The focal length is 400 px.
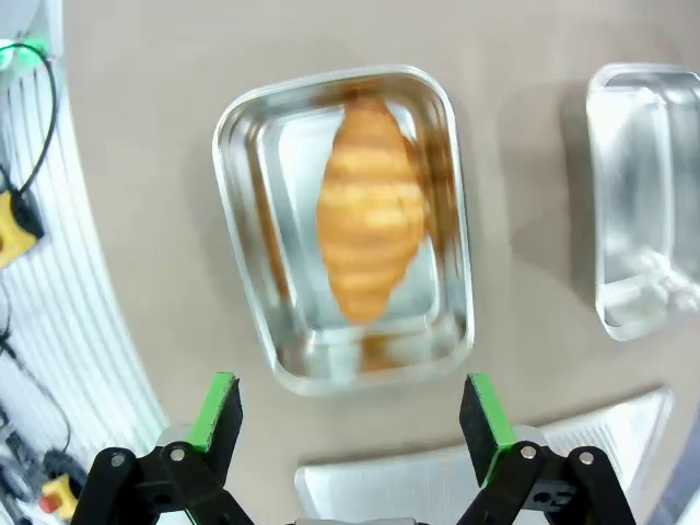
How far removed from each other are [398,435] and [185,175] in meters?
0.276

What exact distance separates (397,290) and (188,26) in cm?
23.9

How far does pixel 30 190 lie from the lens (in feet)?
1.285

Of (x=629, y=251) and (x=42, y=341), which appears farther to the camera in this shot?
(x=42, y=341)

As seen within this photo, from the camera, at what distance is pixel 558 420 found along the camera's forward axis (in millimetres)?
327

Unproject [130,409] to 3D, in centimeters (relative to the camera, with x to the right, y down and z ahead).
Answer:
(-32.5, 20.6, 49.7)

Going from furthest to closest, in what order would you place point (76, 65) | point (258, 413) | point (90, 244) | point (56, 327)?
point (56, 327) > point (90, 244) > point (258, 413) > point (76, 65)

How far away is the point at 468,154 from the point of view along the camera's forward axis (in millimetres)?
250

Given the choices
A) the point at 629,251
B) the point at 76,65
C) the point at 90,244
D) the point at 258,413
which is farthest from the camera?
the point at 90,244

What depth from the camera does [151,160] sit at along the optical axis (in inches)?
9.93

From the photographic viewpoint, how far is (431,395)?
31.4cm

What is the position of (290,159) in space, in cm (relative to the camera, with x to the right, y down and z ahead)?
(-4.0, -7.2, 25.0)

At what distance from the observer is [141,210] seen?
0.868ft

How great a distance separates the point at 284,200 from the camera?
25.9 centimetres

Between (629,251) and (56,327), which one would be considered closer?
(629,251)

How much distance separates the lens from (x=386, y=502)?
14.19 inches

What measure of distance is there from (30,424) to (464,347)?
2.543 ft

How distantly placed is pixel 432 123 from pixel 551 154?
0.101m

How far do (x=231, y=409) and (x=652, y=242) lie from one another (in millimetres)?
333

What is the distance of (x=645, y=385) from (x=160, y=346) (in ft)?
1.538

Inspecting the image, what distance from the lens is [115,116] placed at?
9.48 inches

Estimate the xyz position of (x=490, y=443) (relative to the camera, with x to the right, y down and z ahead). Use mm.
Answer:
(39, 49, 100)

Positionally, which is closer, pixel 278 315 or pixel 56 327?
pixel 278 315
